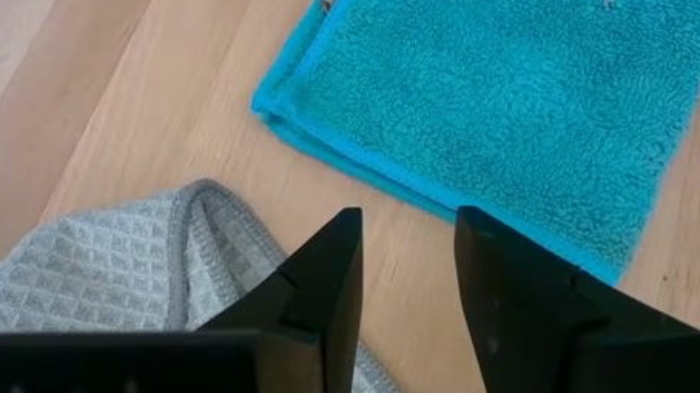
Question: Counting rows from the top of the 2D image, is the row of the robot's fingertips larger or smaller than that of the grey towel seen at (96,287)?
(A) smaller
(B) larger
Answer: A

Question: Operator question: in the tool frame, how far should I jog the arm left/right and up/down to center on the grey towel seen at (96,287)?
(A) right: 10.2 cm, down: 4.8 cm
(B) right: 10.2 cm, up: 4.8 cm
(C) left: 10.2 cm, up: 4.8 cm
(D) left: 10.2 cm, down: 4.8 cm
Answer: D

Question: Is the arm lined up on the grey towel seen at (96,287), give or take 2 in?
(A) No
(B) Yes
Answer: A

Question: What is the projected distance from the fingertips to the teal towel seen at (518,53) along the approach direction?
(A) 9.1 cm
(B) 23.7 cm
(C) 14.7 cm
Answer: A

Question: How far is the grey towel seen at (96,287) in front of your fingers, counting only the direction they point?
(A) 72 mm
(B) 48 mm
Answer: B

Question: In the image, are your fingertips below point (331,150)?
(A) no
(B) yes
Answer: B

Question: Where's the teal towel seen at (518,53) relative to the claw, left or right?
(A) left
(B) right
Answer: B

